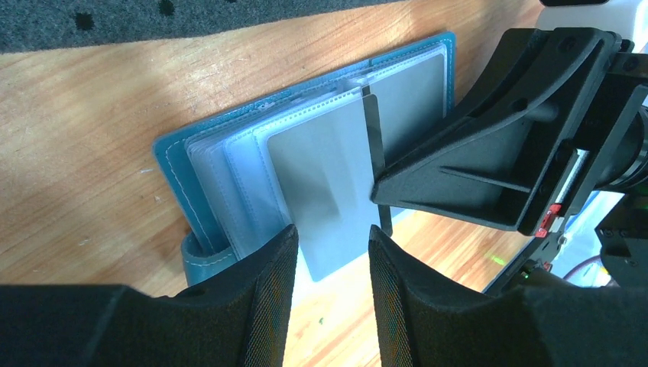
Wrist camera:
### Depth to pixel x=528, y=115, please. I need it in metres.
0.155 metres, roughly.

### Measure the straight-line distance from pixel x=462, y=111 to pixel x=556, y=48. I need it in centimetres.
My estimate is 4.9 centimetres.

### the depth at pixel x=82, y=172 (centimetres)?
Its depth is about 10.8 centimetres.

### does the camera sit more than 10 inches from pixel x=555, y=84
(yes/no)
no

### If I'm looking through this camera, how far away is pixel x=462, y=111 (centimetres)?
17.5 centimetres, roughly.

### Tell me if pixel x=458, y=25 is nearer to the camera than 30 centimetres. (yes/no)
yes

